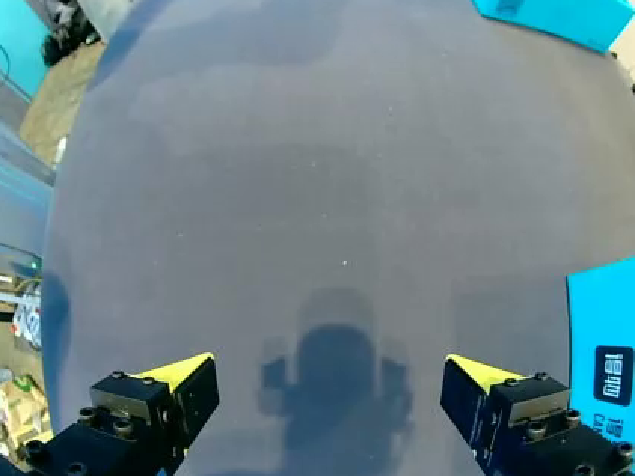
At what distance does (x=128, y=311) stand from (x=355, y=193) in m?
0.266

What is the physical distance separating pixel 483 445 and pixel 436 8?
52.8cm

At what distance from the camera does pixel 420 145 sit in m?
0.311

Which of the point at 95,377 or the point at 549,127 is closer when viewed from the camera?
the point at 95,377

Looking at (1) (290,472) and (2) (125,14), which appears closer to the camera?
(1) (290,472)

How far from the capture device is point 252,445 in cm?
25.1

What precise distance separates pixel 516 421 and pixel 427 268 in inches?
9.04

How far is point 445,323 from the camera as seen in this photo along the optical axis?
26.8 cm

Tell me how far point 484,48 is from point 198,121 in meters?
0.395

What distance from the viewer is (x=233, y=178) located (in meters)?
0.315

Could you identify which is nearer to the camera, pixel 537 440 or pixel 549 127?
pixel 537 440

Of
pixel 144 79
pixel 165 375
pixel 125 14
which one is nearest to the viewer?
pixel 165 375

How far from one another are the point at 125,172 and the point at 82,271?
0.430 ft

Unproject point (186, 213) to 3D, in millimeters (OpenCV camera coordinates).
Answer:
(-136, -26, 309)

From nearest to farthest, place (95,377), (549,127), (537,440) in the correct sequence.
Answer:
(537,440), (95,377), (549,127)

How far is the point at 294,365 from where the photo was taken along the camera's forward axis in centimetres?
26.8

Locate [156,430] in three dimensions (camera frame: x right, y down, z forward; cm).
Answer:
(-4.2, 4.8, 6.2)

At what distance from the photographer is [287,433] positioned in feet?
0.829

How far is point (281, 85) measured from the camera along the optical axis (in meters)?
0.340

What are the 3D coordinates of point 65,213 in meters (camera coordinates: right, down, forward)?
(-0.335, -0.035, 0.323)

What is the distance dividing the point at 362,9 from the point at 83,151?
1.452 ft

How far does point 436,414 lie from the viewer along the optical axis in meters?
0.247

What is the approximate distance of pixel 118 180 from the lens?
326 mm
